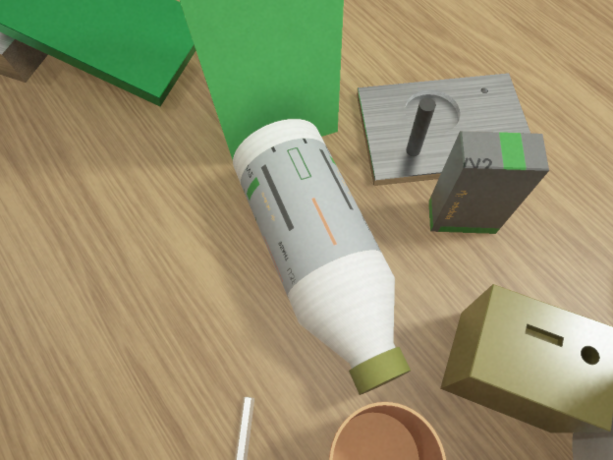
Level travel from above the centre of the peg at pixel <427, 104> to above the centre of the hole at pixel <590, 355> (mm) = 161
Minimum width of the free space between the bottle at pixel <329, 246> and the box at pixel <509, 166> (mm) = 45
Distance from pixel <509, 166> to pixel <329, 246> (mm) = 100
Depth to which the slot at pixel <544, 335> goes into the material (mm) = 7
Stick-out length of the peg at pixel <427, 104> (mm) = 50
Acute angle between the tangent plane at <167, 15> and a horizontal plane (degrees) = 15
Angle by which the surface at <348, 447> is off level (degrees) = 0
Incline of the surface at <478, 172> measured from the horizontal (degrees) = 88
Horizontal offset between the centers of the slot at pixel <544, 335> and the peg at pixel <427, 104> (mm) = 145
